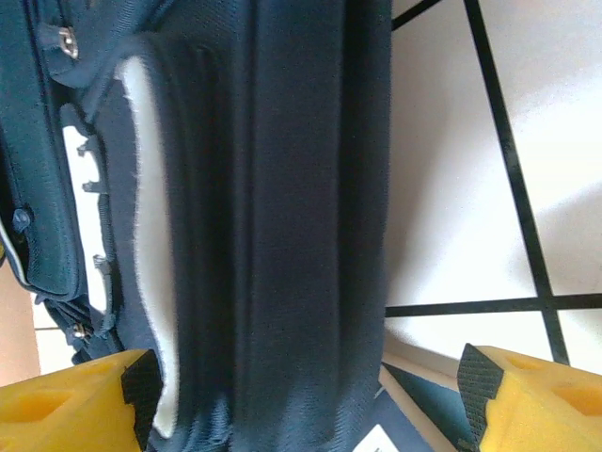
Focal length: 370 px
depth check: the surface at (56, 435) vs the surface at (574, 99), which is farther
the surface at (574, 99)
I'd like the distance from the camera to the surface at (422, 171). Round it. Write numbers in words.
thirteen centimetres
Distance from the surface at (422, 171) to the surface at (25, 174)? Round it. Write numbers in words.
twenty-six centimetres
Estimate the distance from the camera to the surface at (15, 212). Round it. Write numbers in words.
twenty-seven centimetres
